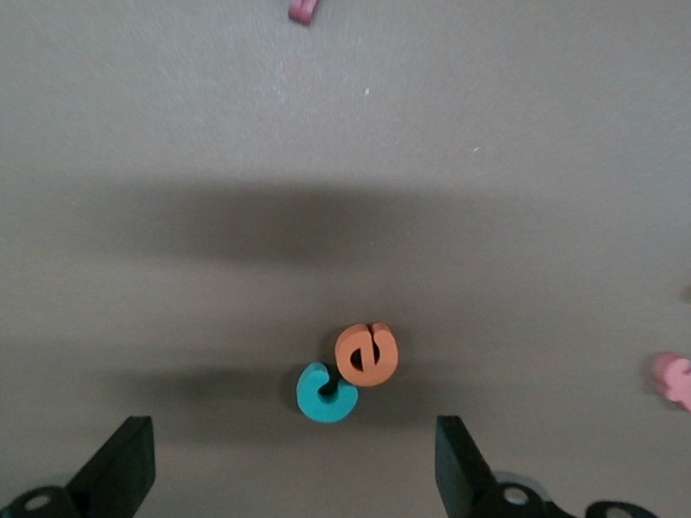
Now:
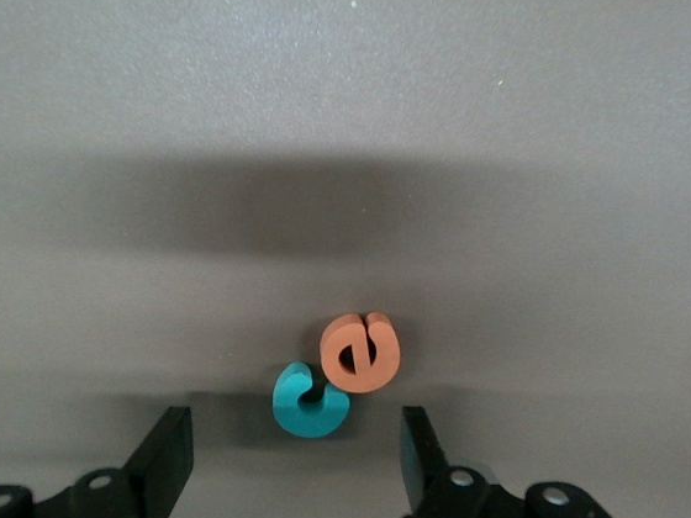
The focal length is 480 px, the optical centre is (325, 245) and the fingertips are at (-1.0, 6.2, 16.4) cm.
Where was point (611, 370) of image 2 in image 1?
[571, 366]
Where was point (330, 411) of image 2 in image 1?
[343, 401]
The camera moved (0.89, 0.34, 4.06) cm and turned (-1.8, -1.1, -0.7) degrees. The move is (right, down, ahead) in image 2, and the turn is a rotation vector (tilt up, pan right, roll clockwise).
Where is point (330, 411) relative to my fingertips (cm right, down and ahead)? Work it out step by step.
Same point in image 1: (343, 401)
Lens distortion: small
Corrected for the turn = (343, 401) rotated by (1.8, 1.1, 0.7) degrees = (350, 385)
Parallax in y = 385 - 411 = -26 px
Pixels from centre = 385 - 245 = 140 px
Depth = (focal length × move down - pixels from centre × move ahead) / parallax = (480 × 0.34 - 140 × 4.06) / (-26) = (163.2 - 568.4) / (-26) = -405.2 / (-26) = 15.6 cm
Right of the camera = (x - centre x) × depth / focal length = (330 - 325) × 15.6 / 480 = 0.2 cm
Down from the camera = (y - centre y) × depth / focal length = (411 - 245) × 15.6 / 480 = 5.4 cm
From the fingertips = (right, down, depth) - fingertips = (0.2, 5.4, 15.6) - (-1.0, 6.2, 16.4) = (1.2, -0.8, -0.8) cm
Would closing now pinch that exact spot? yes
